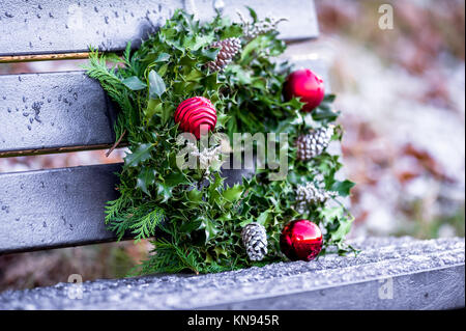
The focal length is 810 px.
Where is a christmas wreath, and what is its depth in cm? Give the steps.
Location: (227, 106)
Endpoints: (158, 29), (281, 259)
Size in the image = √((281 - 158)² + (259 - 29)²) = 261 px
Physical size ≈ 36.2 cm
Depth = focal length × physical size / size in the image = 810 × 36.2 / 261 = 112.3 cm
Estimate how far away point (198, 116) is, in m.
1.051
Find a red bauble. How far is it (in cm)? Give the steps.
Location: (300, 240)
Endpoints: (280, 242), (321, 239)
Size in the image = √((321 - 280)² + (242 - 239)²) = 41 px
Physical size ≈ 5.8 cm
Depth = focal length × physical size / size in the image = 810 × 5.8 / 41 = 114.6 cm
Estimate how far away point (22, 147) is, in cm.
112.0
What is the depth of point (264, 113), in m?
1.221
